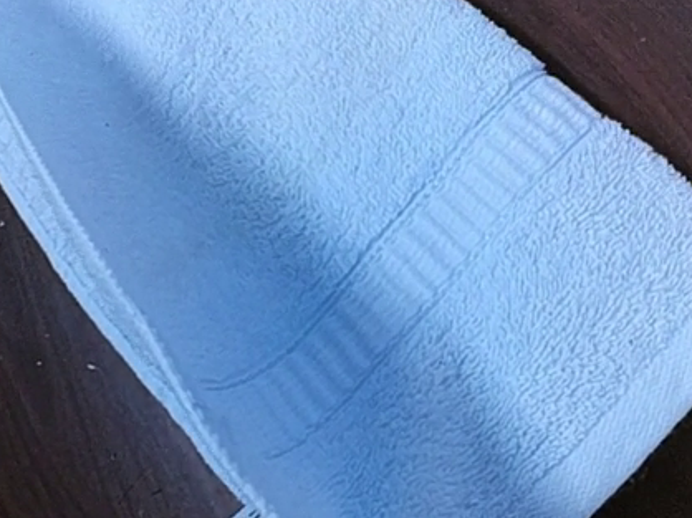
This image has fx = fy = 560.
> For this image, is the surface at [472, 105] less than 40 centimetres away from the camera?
Yes
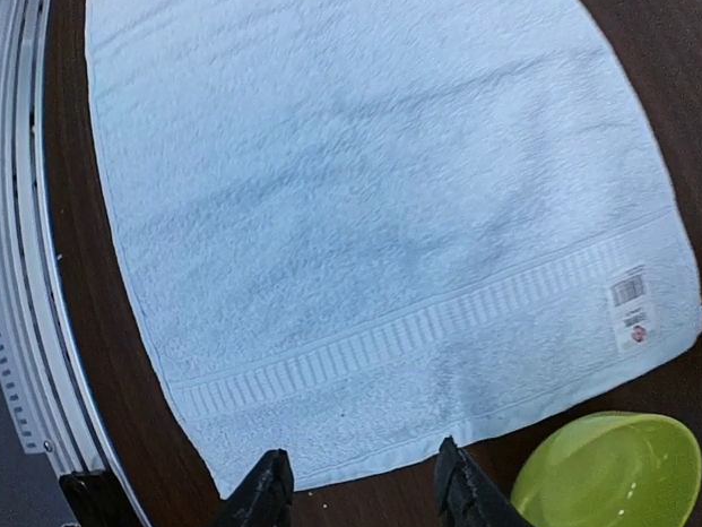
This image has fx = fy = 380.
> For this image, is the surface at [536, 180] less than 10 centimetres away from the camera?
No
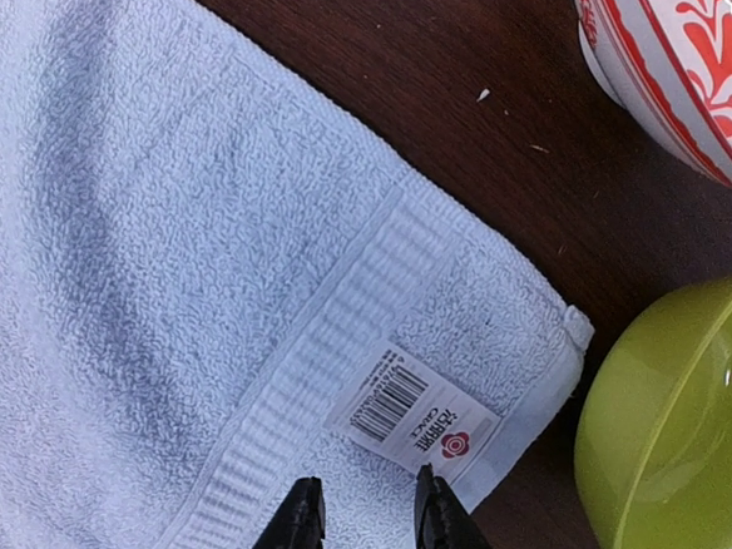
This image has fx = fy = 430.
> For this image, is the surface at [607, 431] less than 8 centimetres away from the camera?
No
